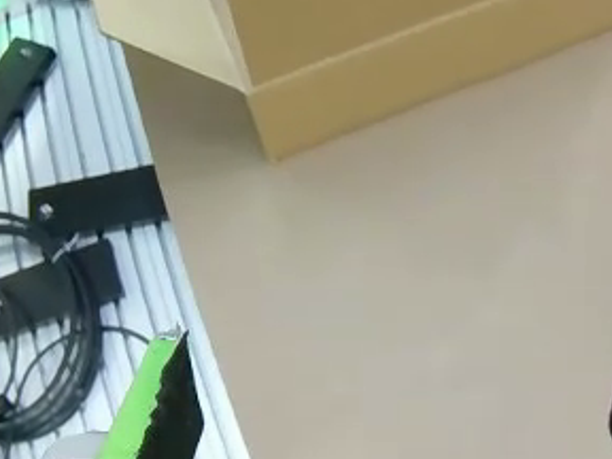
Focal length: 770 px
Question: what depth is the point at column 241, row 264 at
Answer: 57.2 centimetres

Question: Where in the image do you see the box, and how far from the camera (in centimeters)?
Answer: column 449, row 15, 50.5 centimetres

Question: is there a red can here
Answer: No

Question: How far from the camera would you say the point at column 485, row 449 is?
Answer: 50.1 centimetres

